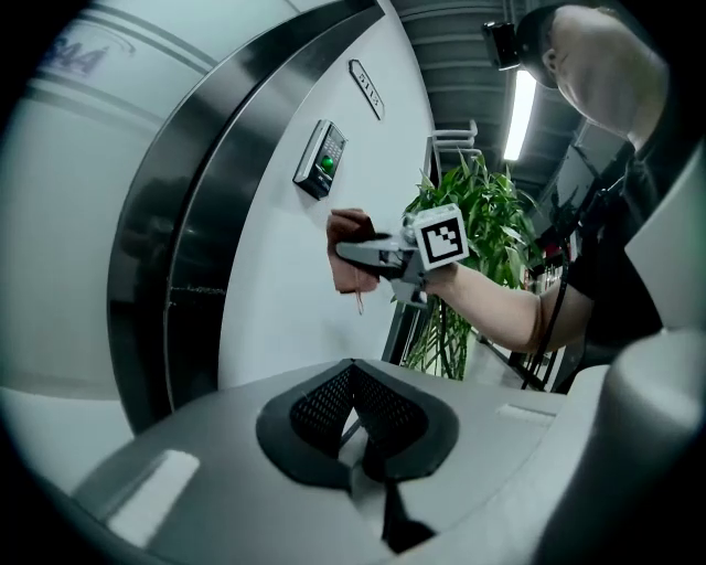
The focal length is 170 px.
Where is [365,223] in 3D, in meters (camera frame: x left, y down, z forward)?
(-0.018, -0.083, 0.233)

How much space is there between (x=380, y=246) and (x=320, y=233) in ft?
0.722

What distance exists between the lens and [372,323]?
81.8cm

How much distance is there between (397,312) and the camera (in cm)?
120.4

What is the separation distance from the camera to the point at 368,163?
1.678ft

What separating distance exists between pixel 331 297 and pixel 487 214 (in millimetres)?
659

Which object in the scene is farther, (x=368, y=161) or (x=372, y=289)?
(x=368, y=161)

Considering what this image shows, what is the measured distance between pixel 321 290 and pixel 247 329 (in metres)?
0.214

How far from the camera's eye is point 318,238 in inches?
15.92

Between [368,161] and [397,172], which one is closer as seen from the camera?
[368,161]

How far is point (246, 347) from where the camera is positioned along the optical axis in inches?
11.46

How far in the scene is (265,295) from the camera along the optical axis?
313 mm

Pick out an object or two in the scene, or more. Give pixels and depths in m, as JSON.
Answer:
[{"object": "cloth", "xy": [345, 275], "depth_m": 0.264}]

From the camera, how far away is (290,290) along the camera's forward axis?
0.365m

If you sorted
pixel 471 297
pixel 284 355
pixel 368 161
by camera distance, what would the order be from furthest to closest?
pixel 368 161 → pixel 284 355 → pixel 471 297

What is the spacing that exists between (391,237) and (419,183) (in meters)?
1.116

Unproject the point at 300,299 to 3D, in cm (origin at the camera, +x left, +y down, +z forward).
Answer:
(13.0, 4.5, 39.6)

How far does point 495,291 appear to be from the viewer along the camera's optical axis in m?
0.226
